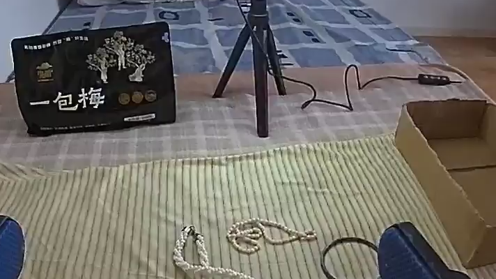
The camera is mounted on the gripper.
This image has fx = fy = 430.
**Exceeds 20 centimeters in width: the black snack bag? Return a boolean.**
False

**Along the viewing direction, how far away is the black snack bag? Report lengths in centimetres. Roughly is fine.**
62

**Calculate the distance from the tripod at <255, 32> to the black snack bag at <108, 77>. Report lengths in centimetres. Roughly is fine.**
23

